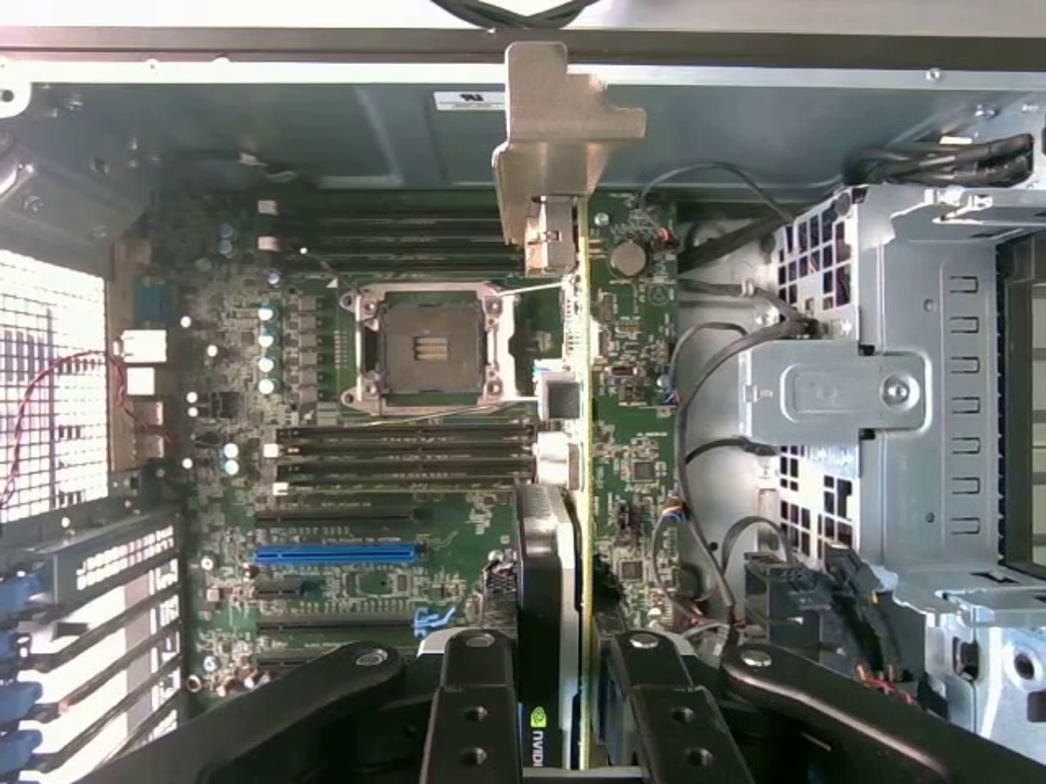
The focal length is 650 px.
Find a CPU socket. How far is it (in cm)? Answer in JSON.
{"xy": [433, 355], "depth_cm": 36.9}
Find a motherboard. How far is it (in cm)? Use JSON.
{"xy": [379, 374], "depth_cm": 36.7}
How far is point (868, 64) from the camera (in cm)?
23.0
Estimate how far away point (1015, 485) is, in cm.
29.9
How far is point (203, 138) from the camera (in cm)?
29.6
